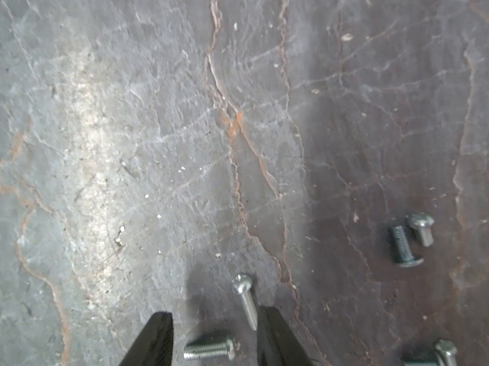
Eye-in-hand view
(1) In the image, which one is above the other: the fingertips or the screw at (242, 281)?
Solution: The screw at (242, 281)
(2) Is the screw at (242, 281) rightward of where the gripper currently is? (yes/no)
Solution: Yes
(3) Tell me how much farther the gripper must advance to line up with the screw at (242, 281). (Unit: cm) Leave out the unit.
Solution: 2.4
